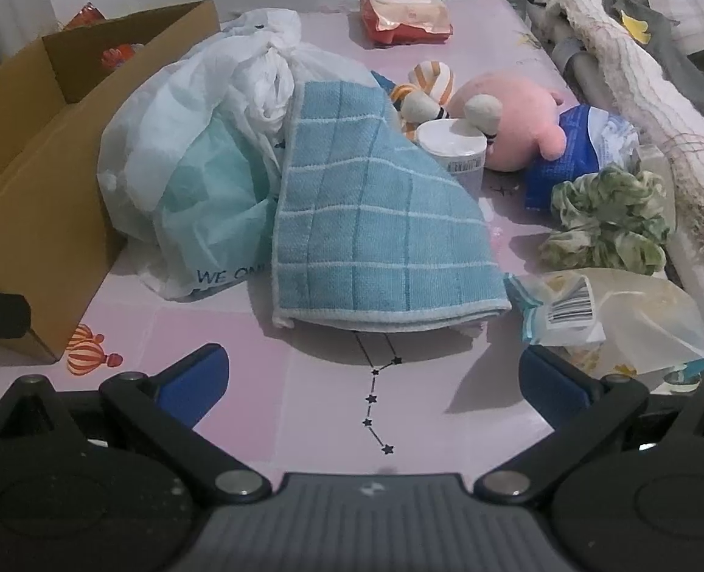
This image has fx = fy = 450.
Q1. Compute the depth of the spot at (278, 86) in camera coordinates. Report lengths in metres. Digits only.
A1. 0.271

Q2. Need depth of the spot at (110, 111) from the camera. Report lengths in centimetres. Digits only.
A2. 29.3

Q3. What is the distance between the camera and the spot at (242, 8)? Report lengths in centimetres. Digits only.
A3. 156.0

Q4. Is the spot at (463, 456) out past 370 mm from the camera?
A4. No

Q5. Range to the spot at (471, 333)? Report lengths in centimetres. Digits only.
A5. 25.1

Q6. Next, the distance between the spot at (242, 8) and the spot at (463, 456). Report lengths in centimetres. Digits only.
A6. 187.2

